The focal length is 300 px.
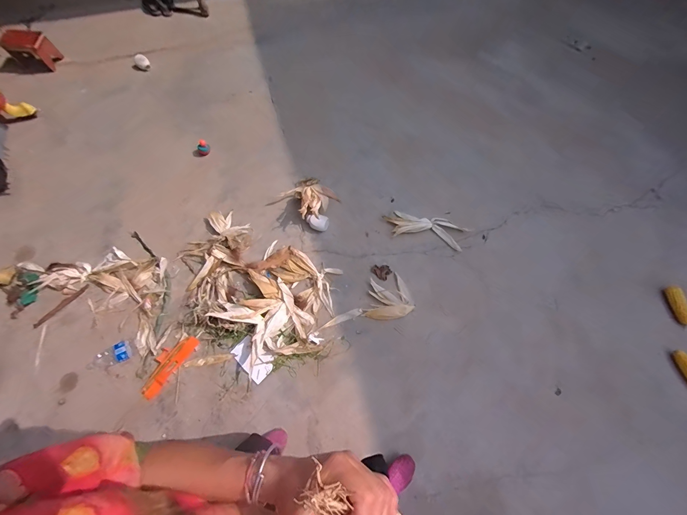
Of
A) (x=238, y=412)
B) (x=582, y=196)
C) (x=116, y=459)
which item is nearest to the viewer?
(x=116, y=459)

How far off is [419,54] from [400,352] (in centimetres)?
167.3

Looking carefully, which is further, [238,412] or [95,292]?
[95,292]

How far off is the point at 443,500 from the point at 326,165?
1.599 m

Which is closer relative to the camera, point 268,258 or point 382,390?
point 382,390

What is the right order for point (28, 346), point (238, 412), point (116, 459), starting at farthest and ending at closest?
point (28, 346), point (238, 412), point (116, 459)

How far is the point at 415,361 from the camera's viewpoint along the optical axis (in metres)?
1.297

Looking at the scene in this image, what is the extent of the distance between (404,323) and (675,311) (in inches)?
51.19

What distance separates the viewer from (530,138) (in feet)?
6.315

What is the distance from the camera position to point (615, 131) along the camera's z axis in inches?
74.71

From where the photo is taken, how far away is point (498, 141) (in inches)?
77.69

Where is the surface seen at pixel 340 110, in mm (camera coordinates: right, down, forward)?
(-15, -816, 1666)

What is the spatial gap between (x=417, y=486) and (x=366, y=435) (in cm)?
24.1

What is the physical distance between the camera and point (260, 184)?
65.46 inches

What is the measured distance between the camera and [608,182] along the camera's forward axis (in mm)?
1793

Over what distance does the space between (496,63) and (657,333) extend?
1766 millimetres

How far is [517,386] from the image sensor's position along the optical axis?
123.2 centimetres

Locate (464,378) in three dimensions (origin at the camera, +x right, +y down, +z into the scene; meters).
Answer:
(0.510, 0.510, 1.261)

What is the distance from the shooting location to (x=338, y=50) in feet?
5.204

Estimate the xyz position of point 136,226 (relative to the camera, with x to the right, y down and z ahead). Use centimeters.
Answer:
(-112.3, -17.0, 162.3)

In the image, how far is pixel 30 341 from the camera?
138.2 centimetres

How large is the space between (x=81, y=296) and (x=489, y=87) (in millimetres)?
2593

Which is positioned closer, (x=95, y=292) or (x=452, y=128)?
(x=95, y=292)
